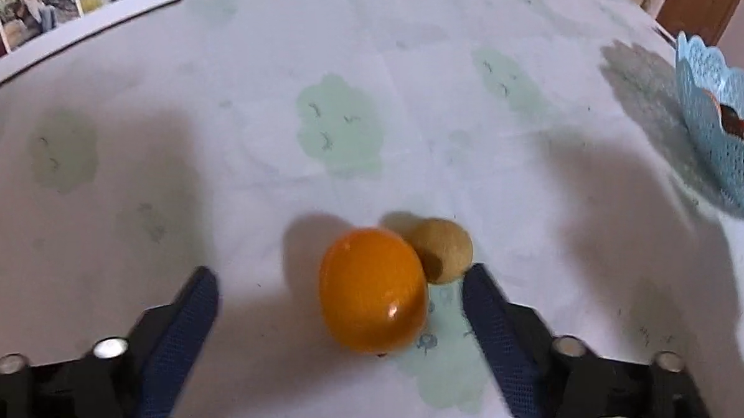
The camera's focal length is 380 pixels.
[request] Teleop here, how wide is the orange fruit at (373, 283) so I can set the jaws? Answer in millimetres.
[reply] 34 mm
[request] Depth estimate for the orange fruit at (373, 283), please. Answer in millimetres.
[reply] 112 mm
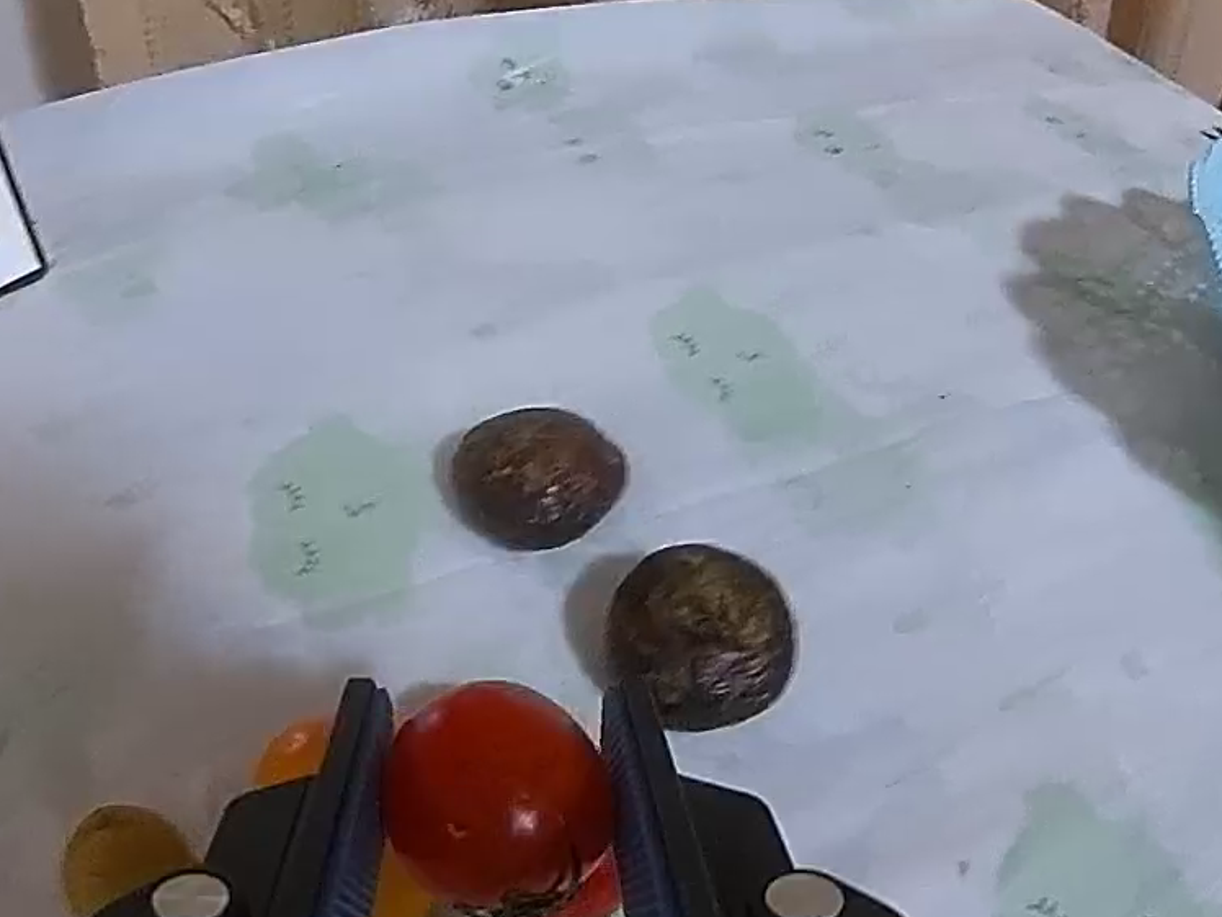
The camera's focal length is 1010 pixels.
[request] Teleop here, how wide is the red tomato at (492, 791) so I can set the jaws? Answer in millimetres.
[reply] 26 mm
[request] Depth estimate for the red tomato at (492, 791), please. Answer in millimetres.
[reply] 103 mm
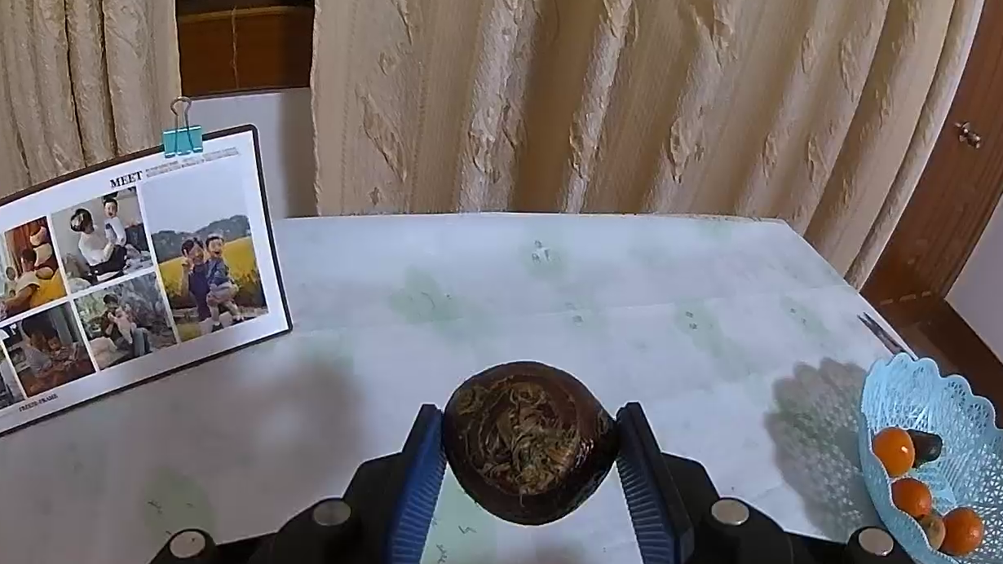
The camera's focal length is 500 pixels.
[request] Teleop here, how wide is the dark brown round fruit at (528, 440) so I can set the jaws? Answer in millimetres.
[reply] 38 mm
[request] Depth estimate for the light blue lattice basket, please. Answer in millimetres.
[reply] 344 mm
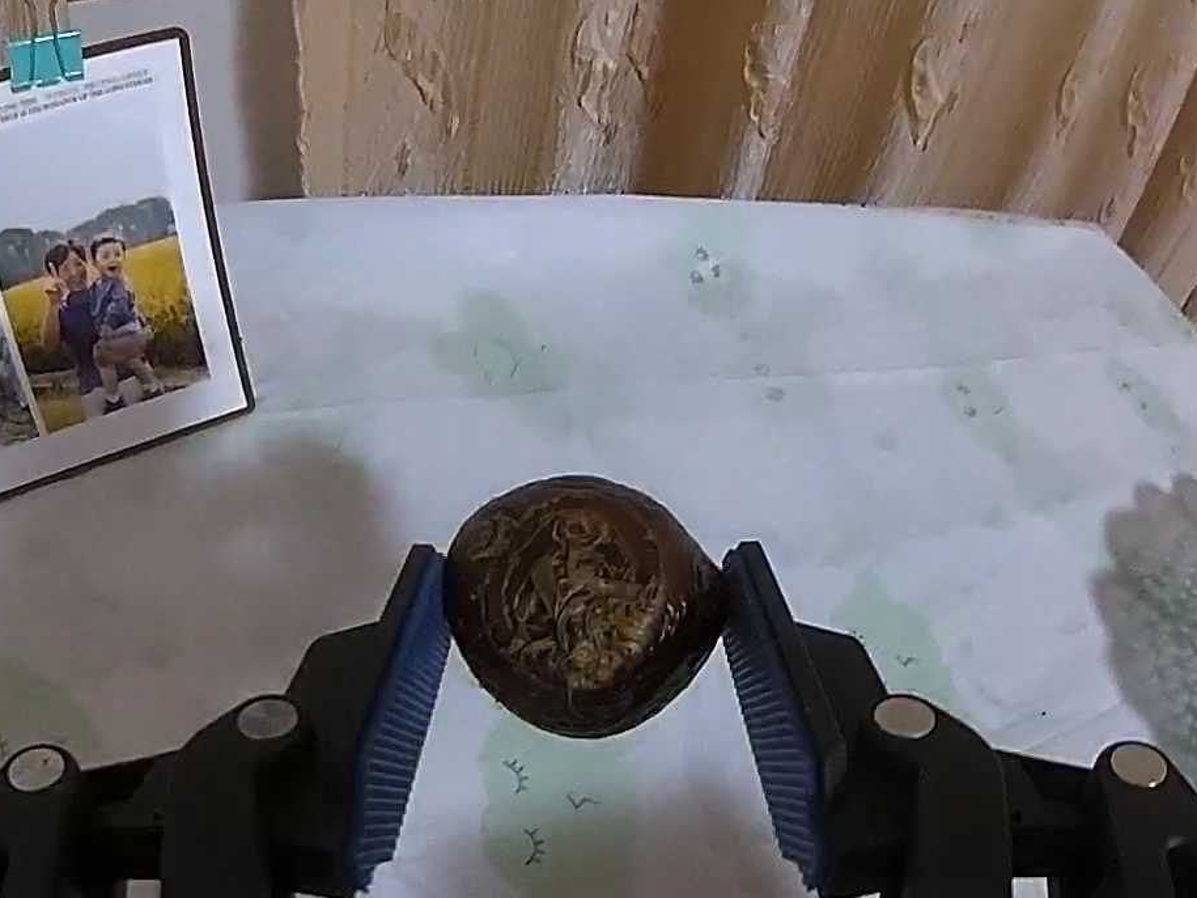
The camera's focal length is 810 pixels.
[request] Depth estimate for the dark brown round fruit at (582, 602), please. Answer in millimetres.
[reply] 108 mm
